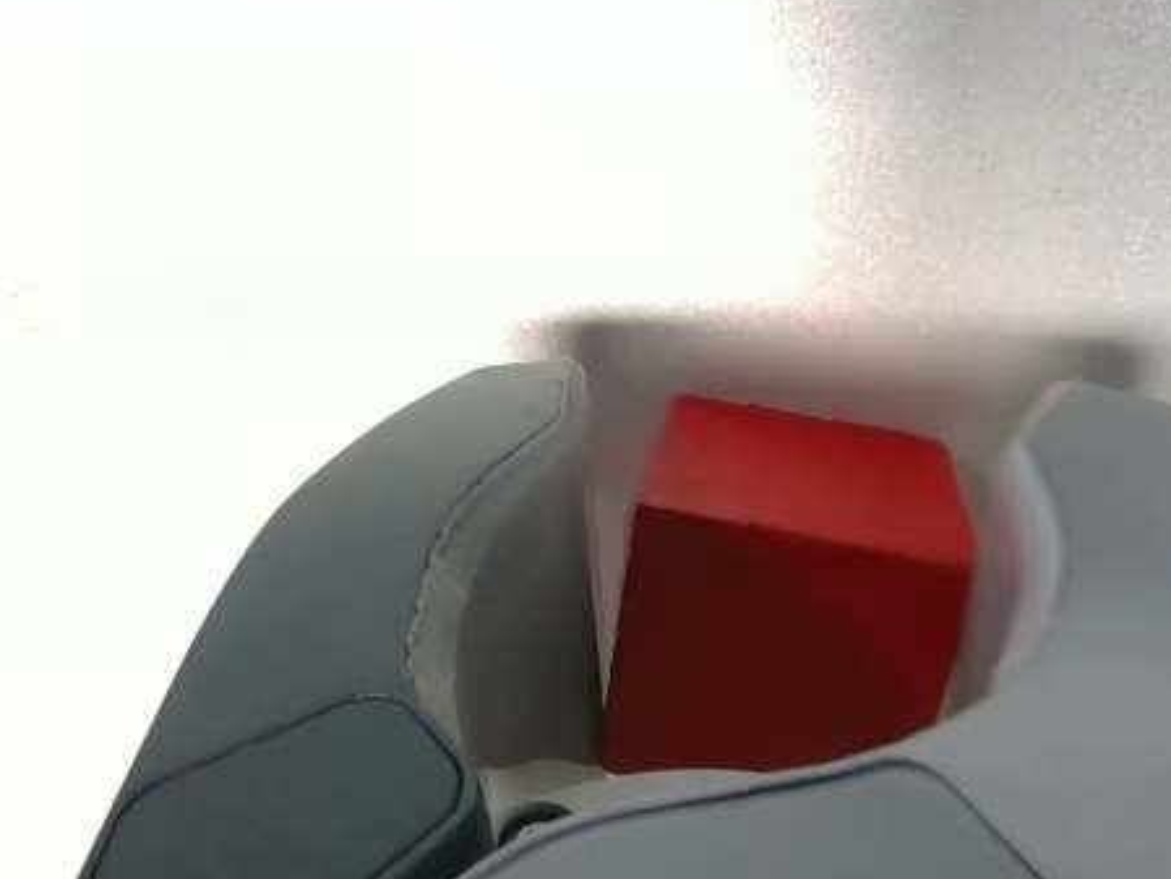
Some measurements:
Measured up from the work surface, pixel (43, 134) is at 0 mm.
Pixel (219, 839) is 101 mm above the work surface.
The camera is 142 mm above the work surface.
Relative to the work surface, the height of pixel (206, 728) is 93 mm.
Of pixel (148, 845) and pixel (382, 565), pixel (382, 565) is lower.
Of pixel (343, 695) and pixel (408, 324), pixel (343, 695) is higher.
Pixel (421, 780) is 94 mm above the work surface.
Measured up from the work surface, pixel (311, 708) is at 90 mm.
